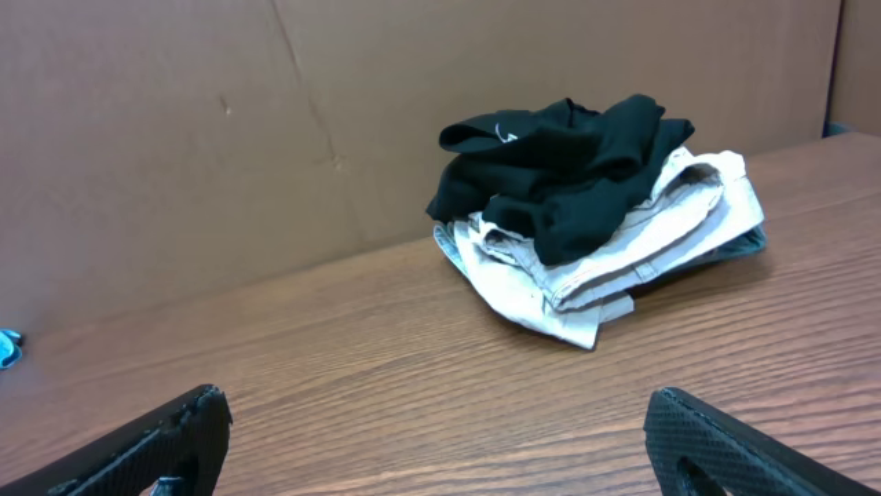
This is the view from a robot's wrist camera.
The axial distance from the jaws to the black garment @ (x=570, y=172) is 31 cm.
To line the gripper up with the black garment @ (x=570, y=172), it needs to move 12 cm right.
